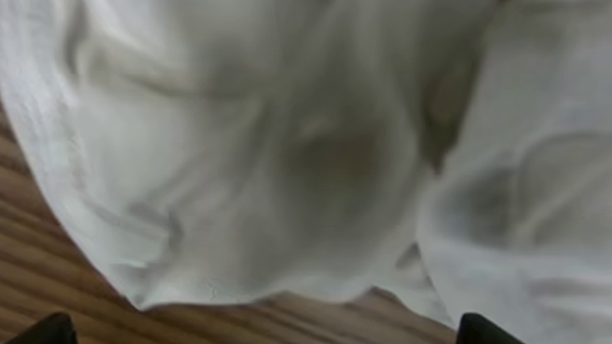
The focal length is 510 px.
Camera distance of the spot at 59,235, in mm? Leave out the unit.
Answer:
120
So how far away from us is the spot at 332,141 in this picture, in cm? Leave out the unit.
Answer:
12.2
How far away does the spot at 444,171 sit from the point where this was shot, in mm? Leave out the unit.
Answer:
130
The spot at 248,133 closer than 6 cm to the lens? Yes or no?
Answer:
No.
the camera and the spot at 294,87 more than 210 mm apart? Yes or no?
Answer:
No.
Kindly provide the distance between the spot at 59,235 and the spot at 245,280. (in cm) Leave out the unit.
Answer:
4.8
